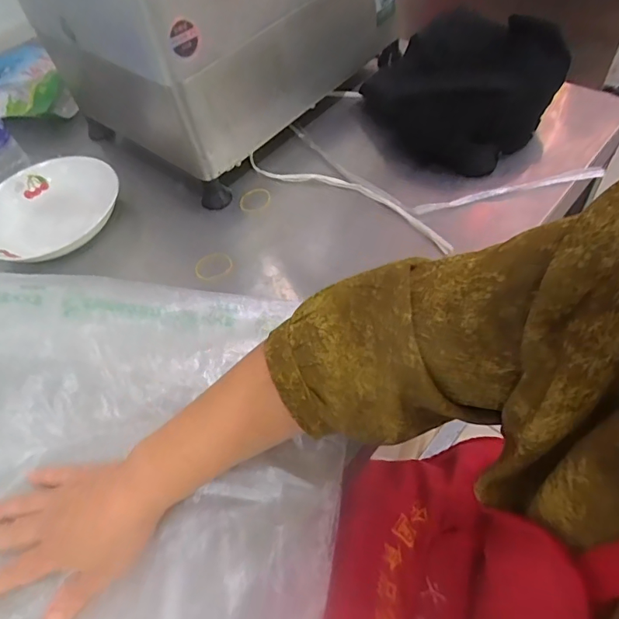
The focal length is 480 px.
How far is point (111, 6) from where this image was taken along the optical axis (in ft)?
1.534

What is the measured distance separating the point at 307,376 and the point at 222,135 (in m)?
0.366

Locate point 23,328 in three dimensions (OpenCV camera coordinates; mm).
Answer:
(-279, 19, 465)

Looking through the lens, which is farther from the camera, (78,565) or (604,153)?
(604,153)

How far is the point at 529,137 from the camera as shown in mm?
599

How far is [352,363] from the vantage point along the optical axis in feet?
1.108

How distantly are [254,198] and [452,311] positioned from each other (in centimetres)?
40.1

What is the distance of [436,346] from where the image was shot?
0.949 ft

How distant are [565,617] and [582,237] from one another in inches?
6.65

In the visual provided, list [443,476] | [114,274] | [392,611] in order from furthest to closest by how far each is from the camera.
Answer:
[114,274]
[443,476]
[392,611]

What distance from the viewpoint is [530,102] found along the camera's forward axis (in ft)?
1.901

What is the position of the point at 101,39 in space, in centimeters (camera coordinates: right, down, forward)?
(-22.8, -29.5, 51.9)

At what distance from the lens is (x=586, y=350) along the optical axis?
21.5 centimetres

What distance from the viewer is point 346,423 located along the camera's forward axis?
0.344m

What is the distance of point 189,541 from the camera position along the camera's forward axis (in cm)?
36.7

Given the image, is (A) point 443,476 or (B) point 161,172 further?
(B) point 161,172

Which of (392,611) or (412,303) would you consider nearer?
(412,303)

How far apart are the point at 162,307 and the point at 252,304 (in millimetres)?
88

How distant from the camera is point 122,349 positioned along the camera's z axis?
0.443m

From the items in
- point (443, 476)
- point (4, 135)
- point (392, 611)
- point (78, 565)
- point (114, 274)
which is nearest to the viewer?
point (78, 565)

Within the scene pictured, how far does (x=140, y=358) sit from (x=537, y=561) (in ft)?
1.131

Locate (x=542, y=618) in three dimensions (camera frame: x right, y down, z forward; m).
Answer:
(0.110, 0.146, 0.228)

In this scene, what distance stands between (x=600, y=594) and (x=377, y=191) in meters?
0.468
